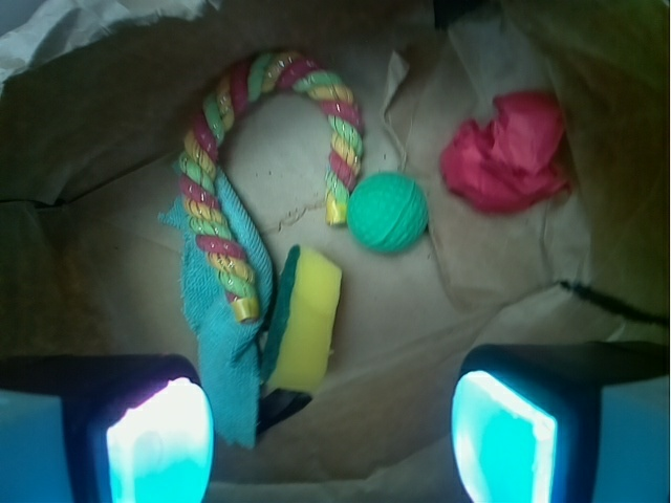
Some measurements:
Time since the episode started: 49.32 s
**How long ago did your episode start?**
49.32 s ago

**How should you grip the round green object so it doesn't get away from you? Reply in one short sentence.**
Centre it between your fingers and close them gently, since it could roll away.

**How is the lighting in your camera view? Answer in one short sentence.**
The scene is fairly dim, with bright, overexposed glare on your two fingertips.

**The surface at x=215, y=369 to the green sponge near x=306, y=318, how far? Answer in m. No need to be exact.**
The Euclidean distance from the surface at x=215, y=369 to the green sponge near x=306, y=318 measures 0.05 metres.

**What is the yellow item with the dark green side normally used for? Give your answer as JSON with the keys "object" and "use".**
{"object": "sponge", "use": "scrubbing and cleaning dishes or surfaces"}

